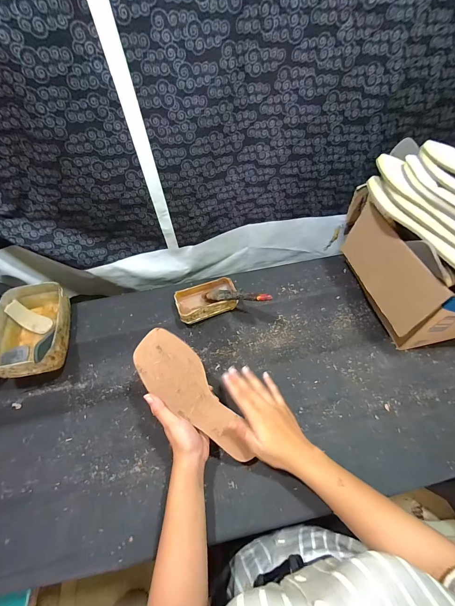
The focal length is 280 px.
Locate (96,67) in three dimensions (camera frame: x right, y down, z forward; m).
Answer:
(-0.207, -0.371, 0.434)

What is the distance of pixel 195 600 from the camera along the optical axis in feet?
1.02

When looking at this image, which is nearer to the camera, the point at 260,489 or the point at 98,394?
the point at 260,489

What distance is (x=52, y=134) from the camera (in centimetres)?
47.9

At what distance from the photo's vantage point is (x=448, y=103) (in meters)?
0.61

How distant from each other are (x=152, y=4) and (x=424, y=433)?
77.9cm

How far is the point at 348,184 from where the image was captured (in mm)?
724

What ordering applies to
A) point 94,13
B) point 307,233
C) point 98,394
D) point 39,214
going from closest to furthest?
1. point 94,13
2. point 98,394
3. point 39,214
4. point 307,233

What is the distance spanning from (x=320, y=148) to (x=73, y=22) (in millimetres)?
505

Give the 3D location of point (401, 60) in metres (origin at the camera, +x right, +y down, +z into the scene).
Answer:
(0.329, -0.458, 0.522)

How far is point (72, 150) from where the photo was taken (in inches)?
19.98

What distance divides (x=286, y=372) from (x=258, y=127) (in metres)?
0.51

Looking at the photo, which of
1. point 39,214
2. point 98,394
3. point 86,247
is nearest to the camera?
point 98,394

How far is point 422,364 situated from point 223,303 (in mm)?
387

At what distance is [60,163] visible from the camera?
1.704 ft

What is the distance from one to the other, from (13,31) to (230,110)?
34.1cm

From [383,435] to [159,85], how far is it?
69.8 cm

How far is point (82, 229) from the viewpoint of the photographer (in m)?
0.68

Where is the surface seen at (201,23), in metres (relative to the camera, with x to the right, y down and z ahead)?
(-0.041, -0.436, 0.429)

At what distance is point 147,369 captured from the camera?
40.2cm

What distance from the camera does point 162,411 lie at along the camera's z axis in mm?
378

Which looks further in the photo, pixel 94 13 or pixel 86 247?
pixel 86 247
